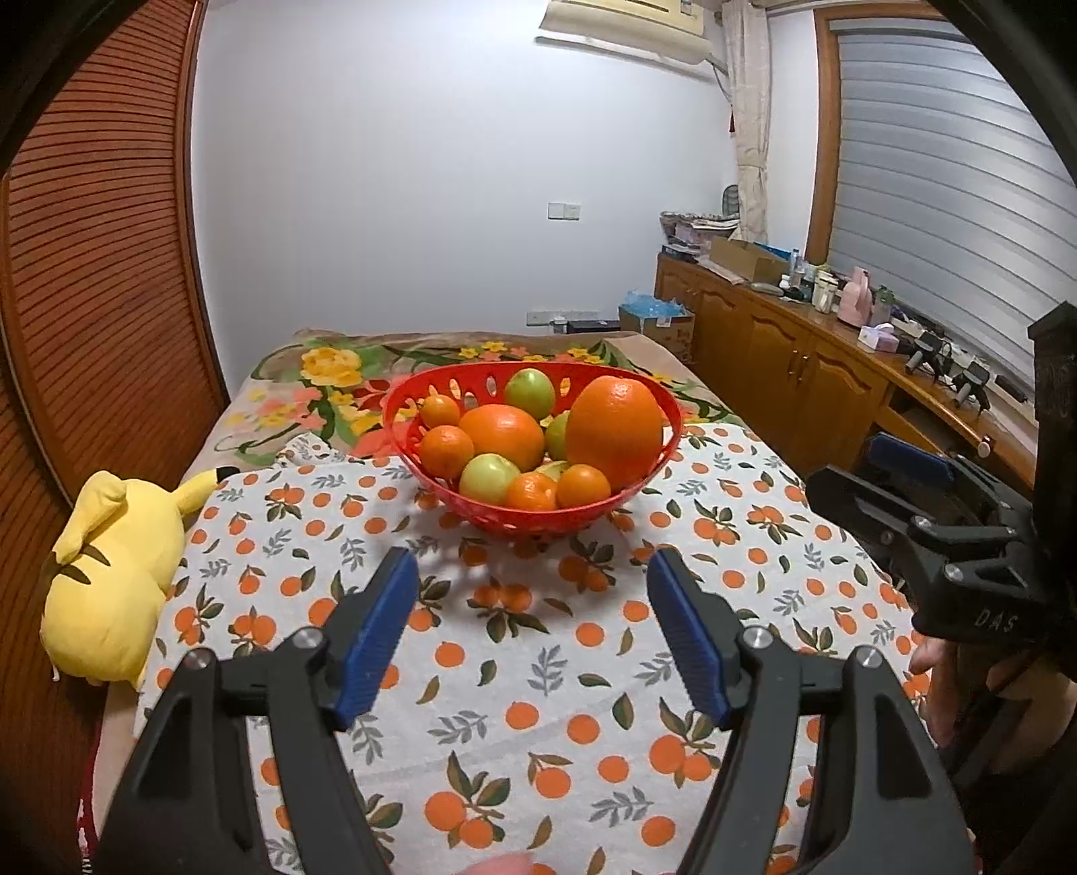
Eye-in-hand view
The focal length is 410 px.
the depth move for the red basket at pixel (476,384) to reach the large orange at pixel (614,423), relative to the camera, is closer
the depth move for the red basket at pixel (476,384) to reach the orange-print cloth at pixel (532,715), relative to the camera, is closer
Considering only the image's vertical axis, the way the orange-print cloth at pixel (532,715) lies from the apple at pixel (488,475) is down.
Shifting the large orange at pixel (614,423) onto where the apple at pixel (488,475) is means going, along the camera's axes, 9.2 centimeters left, 3.8 centimeters down and 2.7 centimeters forward.
